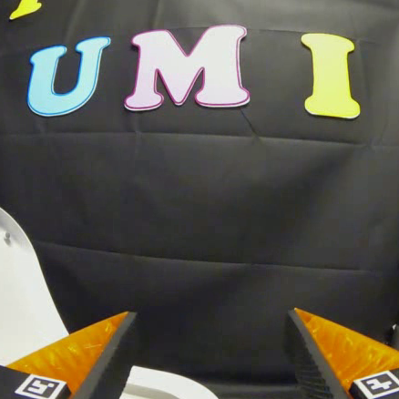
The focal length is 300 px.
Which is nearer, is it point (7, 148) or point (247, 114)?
point (247, 114)

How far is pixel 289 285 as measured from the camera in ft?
2.322

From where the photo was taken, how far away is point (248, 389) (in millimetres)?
711

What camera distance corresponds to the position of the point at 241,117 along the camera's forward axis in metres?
0.753

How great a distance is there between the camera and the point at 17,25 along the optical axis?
97.5 cm

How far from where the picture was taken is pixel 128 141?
804 mm

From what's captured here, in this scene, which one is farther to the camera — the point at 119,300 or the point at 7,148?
the point at 7,148

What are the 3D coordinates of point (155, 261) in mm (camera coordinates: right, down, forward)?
(-117, 189, 766)

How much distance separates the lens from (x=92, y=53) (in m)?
0.861

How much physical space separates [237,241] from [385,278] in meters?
0.429

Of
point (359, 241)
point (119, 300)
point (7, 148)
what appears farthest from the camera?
point (7, 148)

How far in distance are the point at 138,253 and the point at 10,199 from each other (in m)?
0.522

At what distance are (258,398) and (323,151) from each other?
84.5cm

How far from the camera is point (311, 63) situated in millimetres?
725

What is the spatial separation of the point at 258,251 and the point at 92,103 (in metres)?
0.694

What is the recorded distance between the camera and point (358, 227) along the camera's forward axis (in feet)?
2.259

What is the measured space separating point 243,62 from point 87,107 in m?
0.497

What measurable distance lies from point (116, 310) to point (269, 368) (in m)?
0.481

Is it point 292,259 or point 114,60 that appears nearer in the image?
point 292,259

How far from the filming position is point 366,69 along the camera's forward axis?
69.4 centimetres

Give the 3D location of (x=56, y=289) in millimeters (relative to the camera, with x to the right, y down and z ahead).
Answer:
(-452, 322, 821)

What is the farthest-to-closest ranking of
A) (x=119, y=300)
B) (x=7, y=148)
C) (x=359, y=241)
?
(x=7, y=148), (x=119, y=300), (x=359, y=241)

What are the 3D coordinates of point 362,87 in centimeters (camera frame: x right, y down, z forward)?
(45.7, -36.1, 69.6)
